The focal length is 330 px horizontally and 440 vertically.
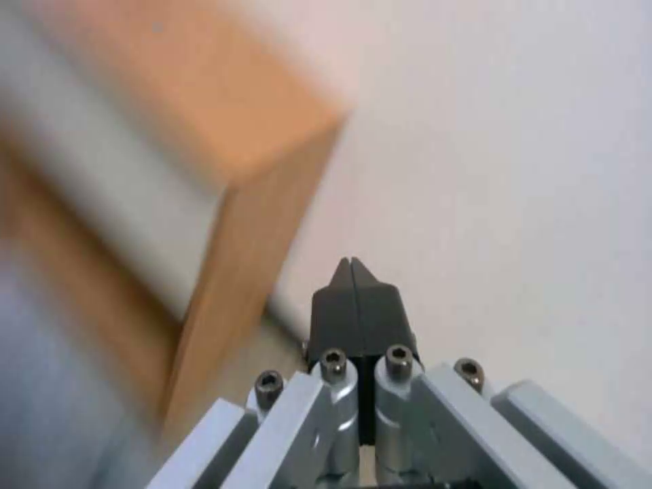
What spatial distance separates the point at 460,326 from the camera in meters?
0.666

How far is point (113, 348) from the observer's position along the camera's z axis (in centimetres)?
61.2

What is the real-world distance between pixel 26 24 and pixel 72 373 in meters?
0.404

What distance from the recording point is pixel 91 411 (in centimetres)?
54.4

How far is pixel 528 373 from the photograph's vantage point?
0.639 metres

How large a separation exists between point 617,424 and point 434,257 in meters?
0.394

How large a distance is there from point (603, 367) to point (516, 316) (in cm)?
15.1

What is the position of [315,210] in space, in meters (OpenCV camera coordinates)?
(-0.025, -0.058, 0.722)

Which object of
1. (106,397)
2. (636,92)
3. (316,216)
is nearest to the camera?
(636,92)

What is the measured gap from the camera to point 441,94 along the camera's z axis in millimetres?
547

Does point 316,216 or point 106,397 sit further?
point 316,216

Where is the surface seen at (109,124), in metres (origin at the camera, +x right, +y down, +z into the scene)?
(-0.262, -0.110, 0.395)

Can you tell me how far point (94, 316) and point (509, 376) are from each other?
81.3 centimetres

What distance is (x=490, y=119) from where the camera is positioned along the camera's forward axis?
0.530 metres

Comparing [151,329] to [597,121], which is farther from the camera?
[151,329]

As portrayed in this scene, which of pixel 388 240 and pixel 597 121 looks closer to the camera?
pixel 597 121

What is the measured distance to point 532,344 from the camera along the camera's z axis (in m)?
0.615

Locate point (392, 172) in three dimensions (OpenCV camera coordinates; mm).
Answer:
(123, -105, 624)

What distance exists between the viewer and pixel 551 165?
1.690 ft

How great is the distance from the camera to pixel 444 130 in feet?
1.848

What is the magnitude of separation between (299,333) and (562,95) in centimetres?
63.6

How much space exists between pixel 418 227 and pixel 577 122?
27.0 centimetres

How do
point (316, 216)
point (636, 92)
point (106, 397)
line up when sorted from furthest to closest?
1. point (316, 216)
2. point (106, 397)
3. point (636, 92)
